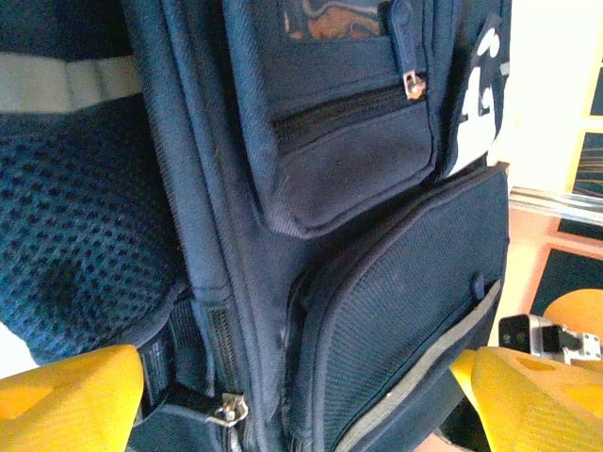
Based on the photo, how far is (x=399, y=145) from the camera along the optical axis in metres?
0.174

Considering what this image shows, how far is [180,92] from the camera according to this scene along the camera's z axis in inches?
3.83

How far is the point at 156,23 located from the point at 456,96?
170 mm

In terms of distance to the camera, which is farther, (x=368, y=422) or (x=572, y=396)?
(x=368, y=422)

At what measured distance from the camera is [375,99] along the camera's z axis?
0.525 ft

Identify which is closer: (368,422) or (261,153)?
(261,153)

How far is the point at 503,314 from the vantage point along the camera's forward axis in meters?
0.800

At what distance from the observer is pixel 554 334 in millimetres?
316

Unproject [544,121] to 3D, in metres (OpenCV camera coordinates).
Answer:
(0.445, -0.195, 0.672)

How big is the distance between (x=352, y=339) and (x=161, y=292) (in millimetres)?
83

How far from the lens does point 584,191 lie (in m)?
0.789

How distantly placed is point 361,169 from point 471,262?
153 millimetres

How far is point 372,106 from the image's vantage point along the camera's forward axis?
0.521 feet

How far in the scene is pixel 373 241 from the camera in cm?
16.6

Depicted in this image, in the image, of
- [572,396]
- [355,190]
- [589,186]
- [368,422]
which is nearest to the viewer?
[572,396]

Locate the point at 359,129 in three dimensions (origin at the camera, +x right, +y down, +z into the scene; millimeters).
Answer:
(25, -41, 154)

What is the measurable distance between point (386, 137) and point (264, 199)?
0.077m

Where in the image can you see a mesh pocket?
(396, 301)
